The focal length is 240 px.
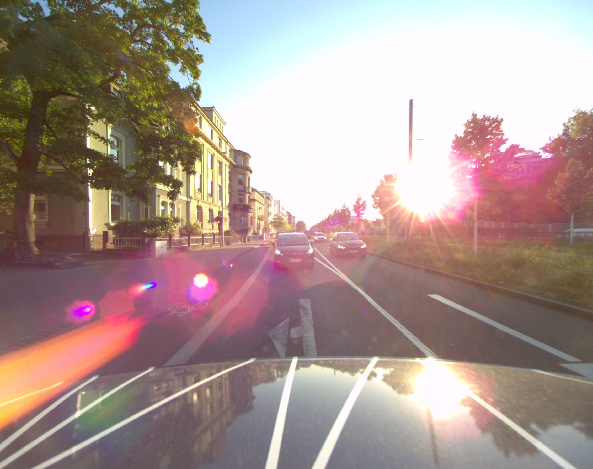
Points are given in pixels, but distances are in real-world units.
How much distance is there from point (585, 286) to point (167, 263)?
1542 centimetres

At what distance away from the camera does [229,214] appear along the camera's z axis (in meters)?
39.6

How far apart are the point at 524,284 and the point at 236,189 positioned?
41.4 metres

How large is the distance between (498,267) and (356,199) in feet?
67.8

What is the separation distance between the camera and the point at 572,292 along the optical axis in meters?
5.56

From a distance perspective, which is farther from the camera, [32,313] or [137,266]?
[137,266]

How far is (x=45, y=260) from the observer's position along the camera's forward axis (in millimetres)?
9198

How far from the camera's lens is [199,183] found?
29281mm

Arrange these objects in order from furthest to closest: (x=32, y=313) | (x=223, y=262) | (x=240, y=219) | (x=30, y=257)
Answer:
(x=240, y=219), (x=223, y=262), (x=30, y=257), (x=32, y=313)

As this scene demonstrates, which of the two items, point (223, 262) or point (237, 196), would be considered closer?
point (223, 262)

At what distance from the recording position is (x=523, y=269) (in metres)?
8.31

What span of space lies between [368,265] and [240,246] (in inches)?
709

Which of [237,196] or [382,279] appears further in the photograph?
[237,196]

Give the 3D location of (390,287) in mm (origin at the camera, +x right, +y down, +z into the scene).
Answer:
(2793, 1582, 7120)

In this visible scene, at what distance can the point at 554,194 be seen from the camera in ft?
63.5

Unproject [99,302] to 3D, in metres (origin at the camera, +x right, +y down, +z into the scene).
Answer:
(-4.83, 1.66, 5.78)

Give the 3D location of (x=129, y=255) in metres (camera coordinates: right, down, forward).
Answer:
(-9.45, 1.20, 13.44)

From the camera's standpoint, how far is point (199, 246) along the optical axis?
20626mm

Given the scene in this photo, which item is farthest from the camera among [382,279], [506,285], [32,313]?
[382,279]

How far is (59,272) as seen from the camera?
8798 millimetres

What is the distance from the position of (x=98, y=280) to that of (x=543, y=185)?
79221 millimetres

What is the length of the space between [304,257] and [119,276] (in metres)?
7.09

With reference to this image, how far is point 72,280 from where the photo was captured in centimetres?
786
